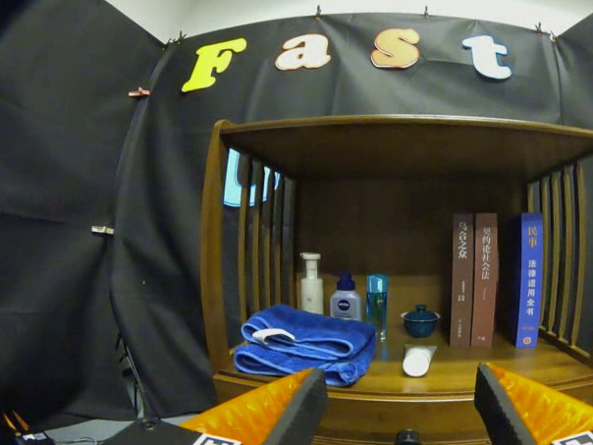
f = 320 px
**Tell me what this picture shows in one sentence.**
A gripper with orange fingers faces a wooden shelf holding a folded cloth, several toiletries, a small lidded pot and three upright books, with a black cloth backdrop and colorful letters behind it.

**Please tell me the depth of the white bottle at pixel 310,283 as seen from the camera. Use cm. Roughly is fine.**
60

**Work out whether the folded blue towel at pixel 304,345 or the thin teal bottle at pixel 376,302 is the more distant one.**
thin teal bottle

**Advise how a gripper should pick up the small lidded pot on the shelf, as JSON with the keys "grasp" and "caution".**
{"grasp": "close the fingers gently around the sides of the body", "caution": "keep it upright and don't lift by the lid, which may come off"}

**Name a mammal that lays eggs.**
The echidna

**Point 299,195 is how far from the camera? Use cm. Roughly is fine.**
77

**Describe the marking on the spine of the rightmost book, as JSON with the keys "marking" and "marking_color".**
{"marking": "vertical Chinese characters", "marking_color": "white"}

